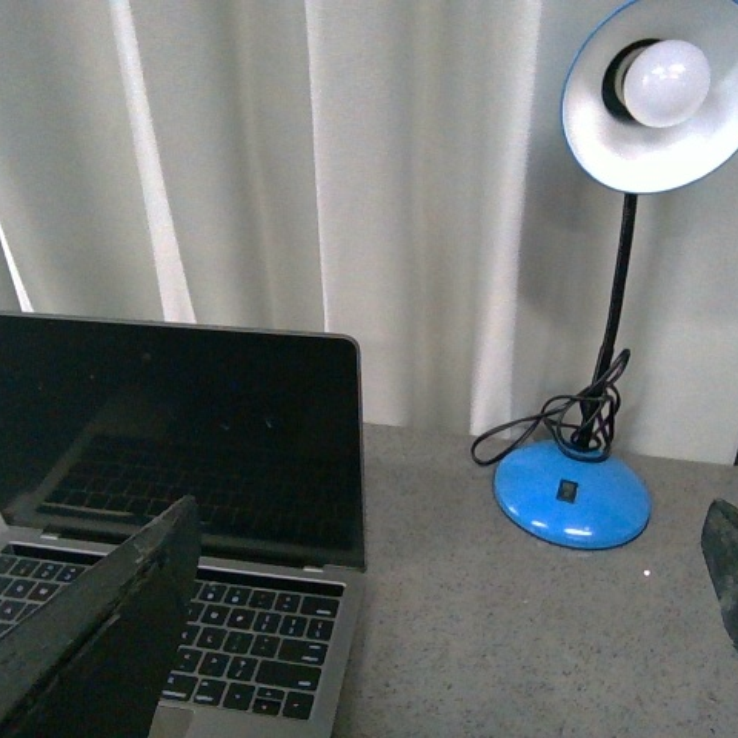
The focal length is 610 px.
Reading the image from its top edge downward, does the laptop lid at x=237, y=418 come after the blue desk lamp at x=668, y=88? yes
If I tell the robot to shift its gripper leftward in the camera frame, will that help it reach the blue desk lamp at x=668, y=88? no
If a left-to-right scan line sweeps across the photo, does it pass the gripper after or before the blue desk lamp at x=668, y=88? before
